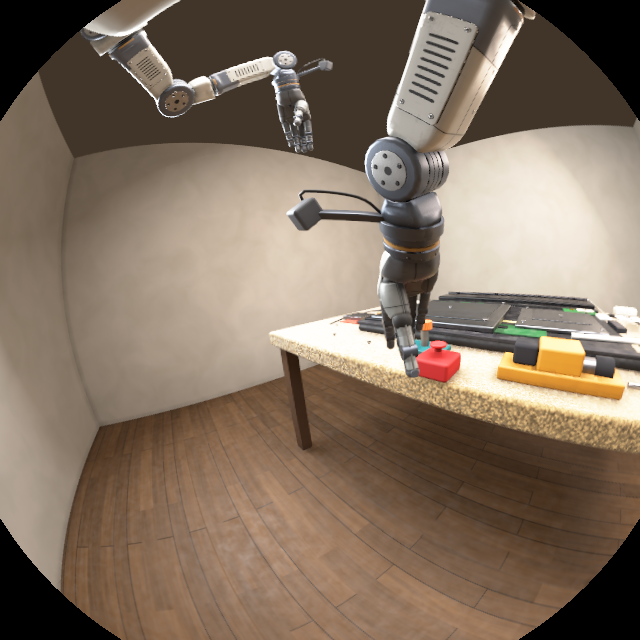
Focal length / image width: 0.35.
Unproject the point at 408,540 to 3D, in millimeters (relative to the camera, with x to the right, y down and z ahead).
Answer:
(347, 864, 537)

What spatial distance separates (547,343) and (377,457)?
1082 mm

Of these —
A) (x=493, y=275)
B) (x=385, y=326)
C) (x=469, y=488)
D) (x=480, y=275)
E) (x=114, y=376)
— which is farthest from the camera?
(x=480, y=275)

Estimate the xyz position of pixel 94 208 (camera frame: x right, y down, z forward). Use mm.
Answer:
(-1989, -984, 1105)

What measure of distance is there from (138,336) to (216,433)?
1069 millimetres

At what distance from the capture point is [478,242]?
6.876 ft

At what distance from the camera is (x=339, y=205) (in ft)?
8.784

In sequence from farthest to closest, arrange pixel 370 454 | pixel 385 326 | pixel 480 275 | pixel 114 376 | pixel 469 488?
pixel 480 275 → pixel 114 376 → pixel 370 454 → pixel 469 488 → pixel 385 326

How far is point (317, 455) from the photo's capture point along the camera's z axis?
1166 mm

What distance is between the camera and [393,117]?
113 mm

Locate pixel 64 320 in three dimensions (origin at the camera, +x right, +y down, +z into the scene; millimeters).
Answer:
(-2159, 4, 1029)

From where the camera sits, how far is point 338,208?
8.765 ft

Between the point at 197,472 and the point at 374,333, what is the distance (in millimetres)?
1270

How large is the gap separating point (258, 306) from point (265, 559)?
6.649 feet

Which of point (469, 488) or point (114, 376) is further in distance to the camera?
point (114, 376)

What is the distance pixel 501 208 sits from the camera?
5.709 feet

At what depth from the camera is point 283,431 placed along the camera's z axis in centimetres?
143.0

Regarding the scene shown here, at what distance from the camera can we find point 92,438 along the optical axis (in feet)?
3.354

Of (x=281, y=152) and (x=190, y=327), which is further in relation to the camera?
(x=281, y=152)

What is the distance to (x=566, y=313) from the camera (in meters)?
0.525

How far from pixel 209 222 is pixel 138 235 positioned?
686 mm

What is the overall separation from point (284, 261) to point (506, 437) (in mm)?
2444

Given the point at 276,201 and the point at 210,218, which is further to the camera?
the point at 276,201
